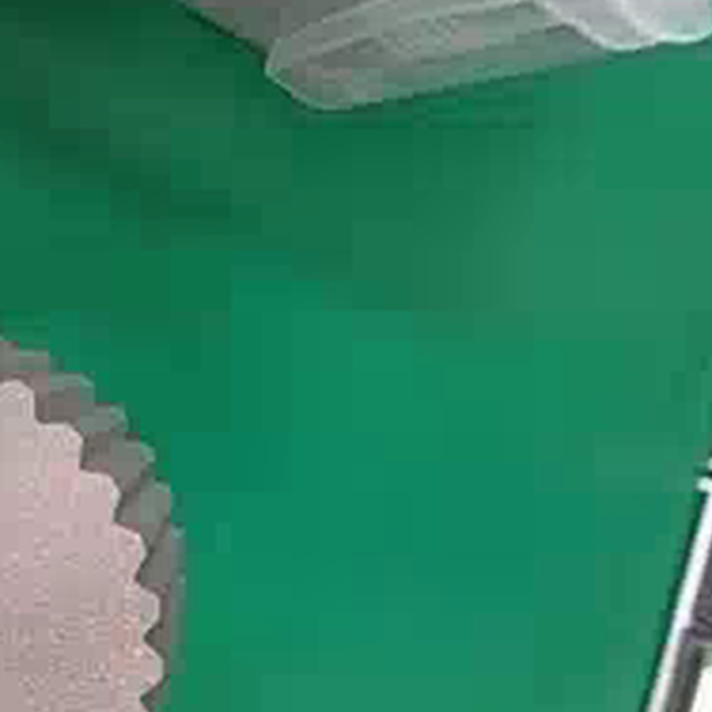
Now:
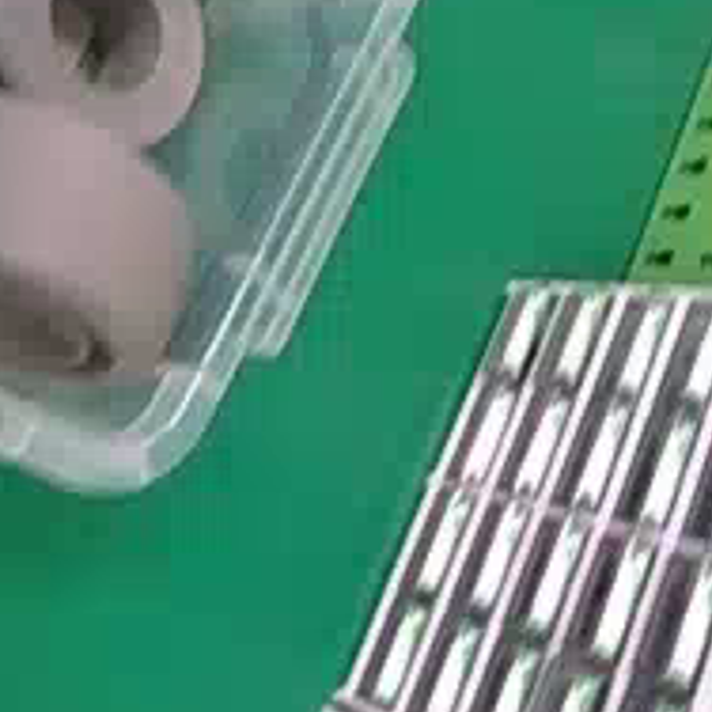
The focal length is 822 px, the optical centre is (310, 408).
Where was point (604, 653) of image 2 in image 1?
out of view
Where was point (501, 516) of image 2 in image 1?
out of view
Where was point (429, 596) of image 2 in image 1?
out of view
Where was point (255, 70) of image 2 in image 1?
out of view
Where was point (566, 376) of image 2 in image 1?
out of view
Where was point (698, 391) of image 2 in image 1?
out of view
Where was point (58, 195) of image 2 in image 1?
out of view
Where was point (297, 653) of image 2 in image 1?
[673, 418]
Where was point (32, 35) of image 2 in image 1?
out of view
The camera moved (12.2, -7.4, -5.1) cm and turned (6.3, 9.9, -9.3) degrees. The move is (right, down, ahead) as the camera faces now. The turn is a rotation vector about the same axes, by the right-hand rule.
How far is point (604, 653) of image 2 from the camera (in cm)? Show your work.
Same point in image 1: out of view, so can't triangulate
Depth ≈ 44.6 cm
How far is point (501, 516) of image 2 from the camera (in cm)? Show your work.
Same point in image 1: out of view, so can't triangulate
Depth ≈ 53.2 cm
